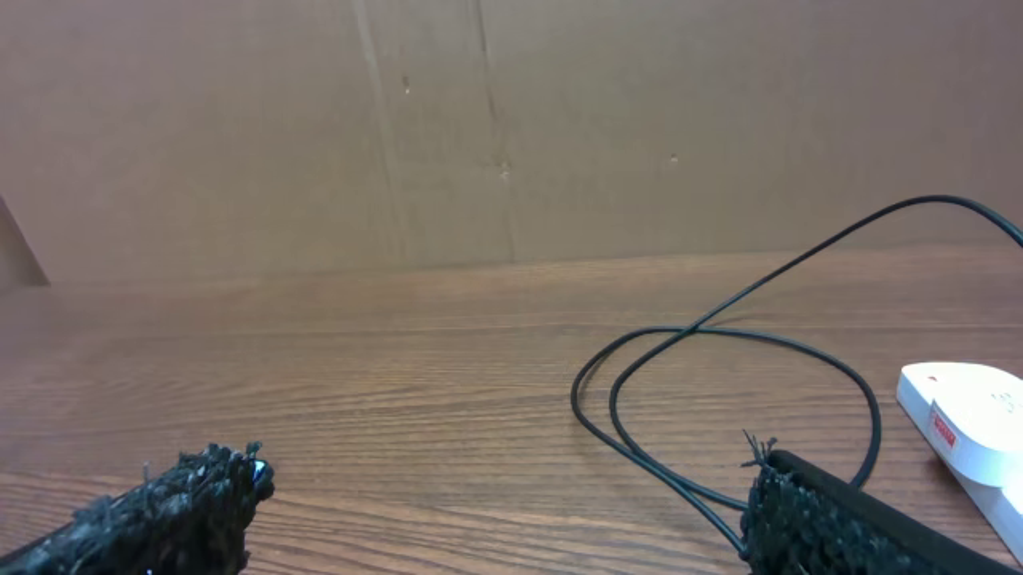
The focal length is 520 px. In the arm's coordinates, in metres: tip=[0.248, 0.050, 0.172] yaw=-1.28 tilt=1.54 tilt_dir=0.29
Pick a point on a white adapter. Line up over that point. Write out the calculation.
White adapter: at (961, 398)
Going straight down, the gripper lands: below the image
Error right in the image ≈ 0.225 m
Error up in the image ≈ 0.151 m
Image right, in the arm's axes = (cos(yaw), sin(yaw)) = (cos(-1.28), sin(-1.28)) = (0.287, -0.958)
Image up, in the arm's axes = (-sin(yaw), cos(yaw)) = (0.958, 0.287)
Move = error right * image right + error up * image up = 0.225 * (0.287, -0.958) + 0.151 * (0.958, 0.287) = (0.209, -0.172) m
New position = tip + move = (0.248, 0.050) + (0.209, -0.172) = (0.457, -0.122) m
Distance to move = sqrt(0.209^2 + (-0.172)^2) = 0.271 m
Lined up before moving (within 0.02 m)? 0.271 >= 0.02, so no
